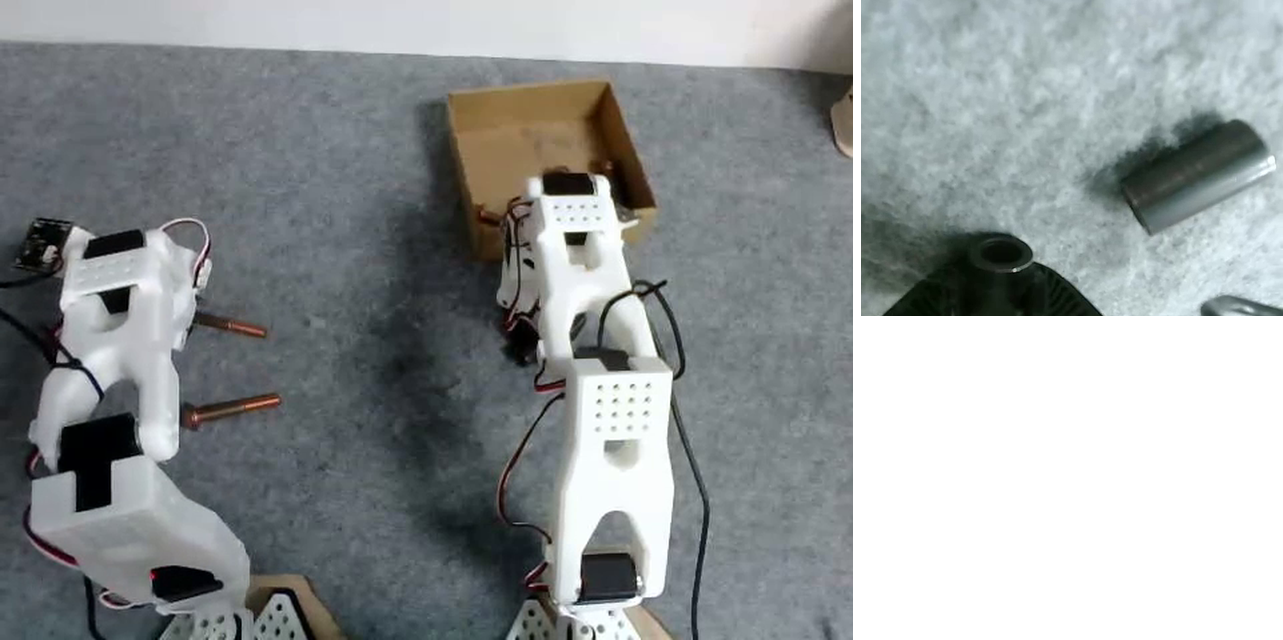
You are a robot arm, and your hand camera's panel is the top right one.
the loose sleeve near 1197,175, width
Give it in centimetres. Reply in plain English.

To grasp the loose sleeve near 1197,175, the gripper must open about 2 cm.

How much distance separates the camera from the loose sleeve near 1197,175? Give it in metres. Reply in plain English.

The camera sees the loose sleeve near 1197,175 at a depth of 0.09 m.

